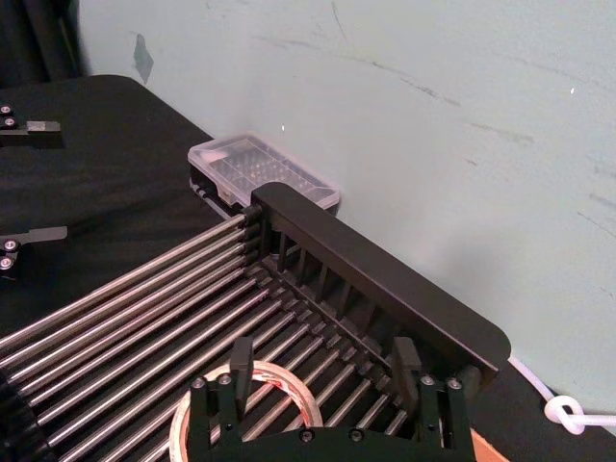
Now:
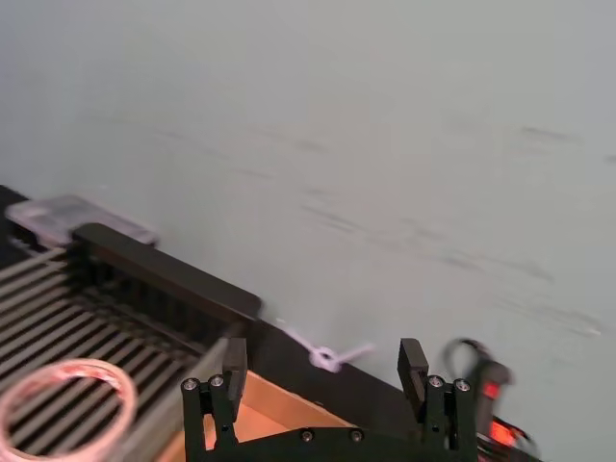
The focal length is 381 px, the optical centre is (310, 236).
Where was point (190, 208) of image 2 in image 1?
[391, 169]
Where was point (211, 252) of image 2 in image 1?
[410, 229]
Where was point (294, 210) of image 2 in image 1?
[570, 198]
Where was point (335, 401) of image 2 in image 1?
out of view
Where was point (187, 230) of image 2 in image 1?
[381, 196]
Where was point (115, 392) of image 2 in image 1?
[296, 408]
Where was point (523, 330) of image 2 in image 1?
out of view
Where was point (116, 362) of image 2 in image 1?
[297, 365]
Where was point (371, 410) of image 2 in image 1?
out of view
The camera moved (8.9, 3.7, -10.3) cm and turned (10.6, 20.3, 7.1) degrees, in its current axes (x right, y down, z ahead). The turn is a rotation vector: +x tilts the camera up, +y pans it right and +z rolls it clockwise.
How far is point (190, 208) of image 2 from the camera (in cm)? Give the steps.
Match in image 1: (391, 169)
Lens distortion: small
With the camera's turn undone = (391, 169) rotated by (-10.6, -20.3, -7.1) degrees = (250, 240)
Disparity in x = 250 - 190 = 60 px
Pixels from centre = 250 - 310 = -60 px
Depth = (focal length × move right - pixels from centre × move ahead) / disparity = (381 × 8.9 - (-60) × (-10.3)) / 60 = (3390.9 - 618) / 60 = 2772.9 / 60 = 46.2 cm
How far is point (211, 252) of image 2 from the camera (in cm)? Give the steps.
Match in image 1: (410, 229)
Lens distortion: small
With the camera's turn undone = (410, 229) rotated by (-10.6, -20.3, -7.1) degrees = (276, 296)
Disparity in x = 276 - 211 = 65 px
Pixels from centre = 276 - 310 = -34 px
Depth = (focal length × move right - pixels from centre × move ahead) / disparity = (381 × 8.9 - (-34) × (-10.3)) / 65 = (3390.9 - 350.2) / 65 = 3040.7 / 65 = 46.8 cm
